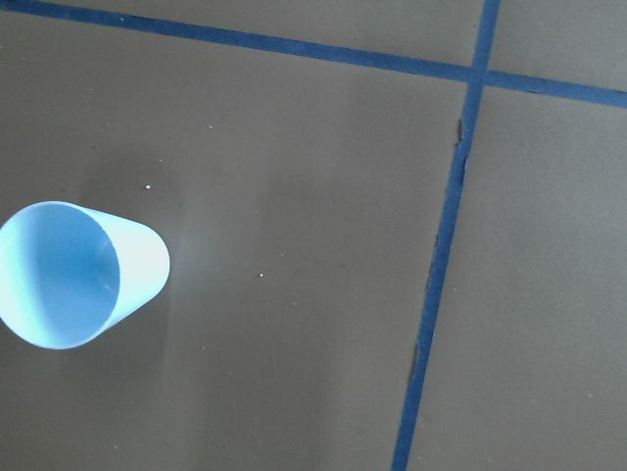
From the look of it, the surface at (x=522, y=183) is 0.292 m from the camera.
The 3D distance between the surface at (x=410, y=218) and the surface at (x=33, y=272) comes to 0.234 m.
Measured from the camera, the surface at (x=91, y=42) is 0.317 m away.
